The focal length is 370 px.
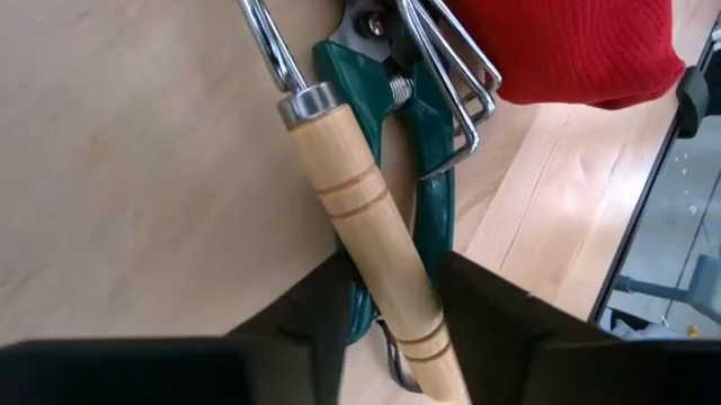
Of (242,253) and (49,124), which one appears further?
(242,253)

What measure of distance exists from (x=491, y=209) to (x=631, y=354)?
137mm

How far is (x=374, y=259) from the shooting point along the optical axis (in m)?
0.09

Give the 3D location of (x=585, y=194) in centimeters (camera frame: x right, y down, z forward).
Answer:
(13.5, -0.7, 22.1)

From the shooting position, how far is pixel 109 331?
9.3cm

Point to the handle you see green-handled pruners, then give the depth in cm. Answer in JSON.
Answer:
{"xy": [423, 169], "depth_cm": 12.3}

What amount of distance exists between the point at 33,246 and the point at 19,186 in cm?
1.4

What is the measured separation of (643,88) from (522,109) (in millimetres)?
66

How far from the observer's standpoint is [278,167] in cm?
11.1

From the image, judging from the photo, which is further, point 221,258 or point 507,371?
point 221,258

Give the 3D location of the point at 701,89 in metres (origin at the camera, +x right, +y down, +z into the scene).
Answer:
(0.277, -0.095, 0.296)

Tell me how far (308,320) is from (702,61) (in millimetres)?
409

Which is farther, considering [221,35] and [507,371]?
[221,35]

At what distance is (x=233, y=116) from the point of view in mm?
102

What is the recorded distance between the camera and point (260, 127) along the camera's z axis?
4.19 inches

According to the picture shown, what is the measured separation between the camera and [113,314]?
93 millimetres

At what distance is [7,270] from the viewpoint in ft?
0.26

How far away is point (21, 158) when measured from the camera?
7.9cm

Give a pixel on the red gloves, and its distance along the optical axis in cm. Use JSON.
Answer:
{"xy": [575, 45], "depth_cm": 10.6}
